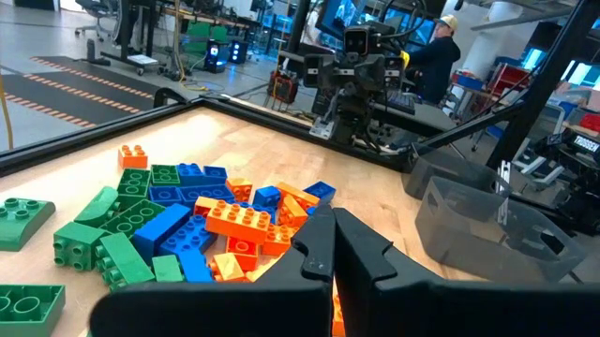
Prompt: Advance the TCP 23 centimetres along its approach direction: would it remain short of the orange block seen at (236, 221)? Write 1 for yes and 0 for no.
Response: 0

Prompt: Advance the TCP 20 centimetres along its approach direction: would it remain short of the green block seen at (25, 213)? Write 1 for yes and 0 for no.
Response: 0

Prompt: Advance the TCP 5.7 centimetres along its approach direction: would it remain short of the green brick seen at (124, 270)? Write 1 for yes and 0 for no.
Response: 1

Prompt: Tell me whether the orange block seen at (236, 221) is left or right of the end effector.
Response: left

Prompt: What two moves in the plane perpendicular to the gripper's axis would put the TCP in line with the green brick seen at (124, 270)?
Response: left by 5.9 inches, then down by 3.8 inches

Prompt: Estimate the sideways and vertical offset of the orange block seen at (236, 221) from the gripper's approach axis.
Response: left by 3.1 inches, then down by 3.9 inches

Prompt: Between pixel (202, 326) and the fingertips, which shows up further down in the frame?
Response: pixel (202, 326)

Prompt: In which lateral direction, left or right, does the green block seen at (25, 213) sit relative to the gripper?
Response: left

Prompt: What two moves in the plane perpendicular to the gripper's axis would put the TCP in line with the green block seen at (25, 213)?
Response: left by 10.3 inches, then down by 2.9 inches

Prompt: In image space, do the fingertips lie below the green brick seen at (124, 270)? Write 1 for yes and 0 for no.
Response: 0

